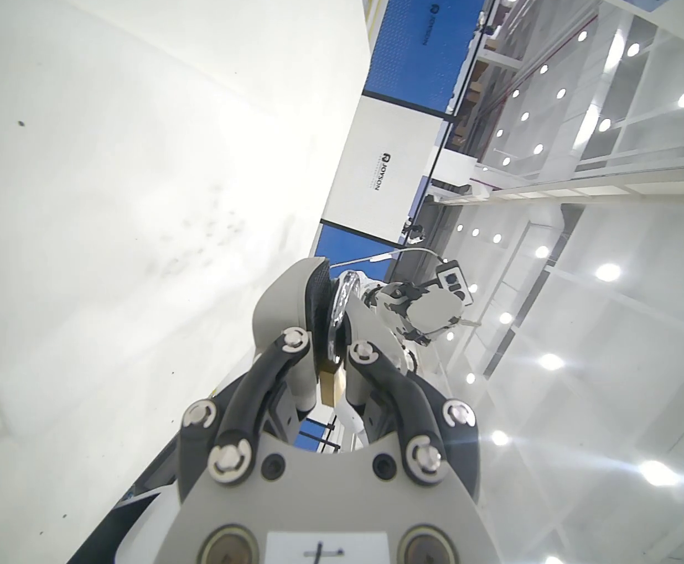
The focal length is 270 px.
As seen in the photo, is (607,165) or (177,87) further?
(607,165)

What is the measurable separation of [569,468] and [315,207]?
6196 mm

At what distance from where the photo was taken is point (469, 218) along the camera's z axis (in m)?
7.739

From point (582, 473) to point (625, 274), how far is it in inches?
130.30

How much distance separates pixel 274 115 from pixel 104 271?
20.7 cm

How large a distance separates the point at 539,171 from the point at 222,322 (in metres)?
7.110

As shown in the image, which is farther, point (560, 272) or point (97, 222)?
point (560, 272)

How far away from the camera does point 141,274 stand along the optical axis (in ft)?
0.546

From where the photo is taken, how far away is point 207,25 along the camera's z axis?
140 millimetres

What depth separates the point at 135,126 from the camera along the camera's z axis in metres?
0.125

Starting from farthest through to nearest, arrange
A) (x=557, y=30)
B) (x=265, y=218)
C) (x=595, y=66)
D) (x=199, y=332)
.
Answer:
1. (x=557, y=30)
2. (x=595, y=66)
3. (x=265, y=218)
4. (x=199, y=332)

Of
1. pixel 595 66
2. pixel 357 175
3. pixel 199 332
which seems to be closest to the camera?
pixel 199 332

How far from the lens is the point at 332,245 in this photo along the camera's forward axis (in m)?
3.406

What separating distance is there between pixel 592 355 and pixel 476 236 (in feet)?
13.112

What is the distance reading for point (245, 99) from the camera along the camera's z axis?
0.664 feet

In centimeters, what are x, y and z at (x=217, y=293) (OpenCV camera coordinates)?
(-13.5, 1.3, 28.2)

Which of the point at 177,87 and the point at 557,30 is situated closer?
the point at 177,87

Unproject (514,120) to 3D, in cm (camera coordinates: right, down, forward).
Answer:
(417.4, -390.1, 628.3)

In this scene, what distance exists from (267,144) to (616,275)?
6174mm

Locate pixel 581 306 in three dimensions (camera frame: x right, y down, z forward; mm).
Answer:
(4301, 431, 4644)

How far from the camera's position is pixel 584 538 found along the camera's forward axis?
3.703m

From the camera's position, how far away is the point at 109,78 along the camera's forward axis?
4.06 inches

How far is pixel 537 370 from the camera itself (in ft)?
16.592
